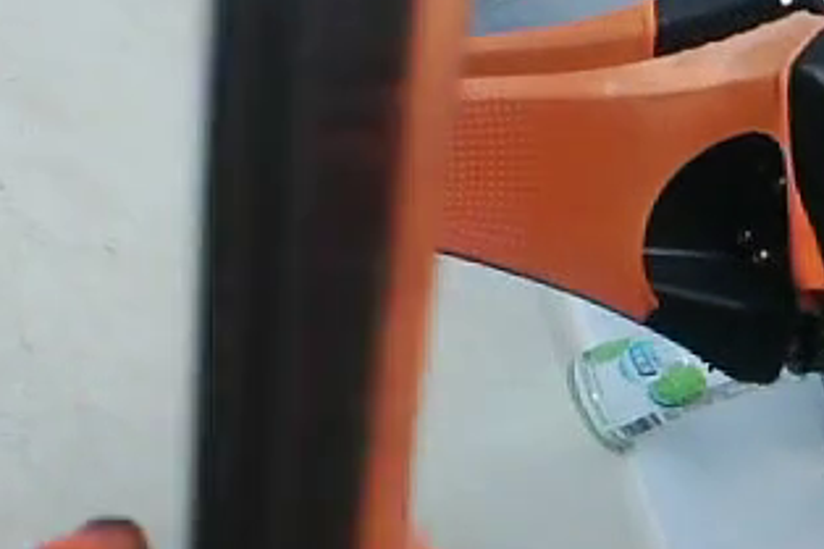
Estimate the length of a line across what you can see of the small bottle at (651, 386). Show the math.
Actual size ≈ 6.6 cm
Edge pixels: (625, 336), (669, 420)
Apparent size = √((669 − 625)² + (420 − 336)²) = 95 px
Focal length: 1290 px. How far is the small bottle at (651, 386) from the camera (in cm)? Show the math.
Depth = focal length × actual size / apparent size = 1290 × 6.6 / 95 = 89.6 cm
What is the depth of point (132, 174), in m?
0.557
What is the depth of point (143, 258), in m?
0.533
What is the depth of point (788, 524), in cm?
127.3
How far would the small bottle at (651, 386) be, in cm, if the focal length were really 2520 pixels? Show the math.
Depth = focal length × actual size / apparent size = 2520 × 6.6 / 95 = 175.1 cm
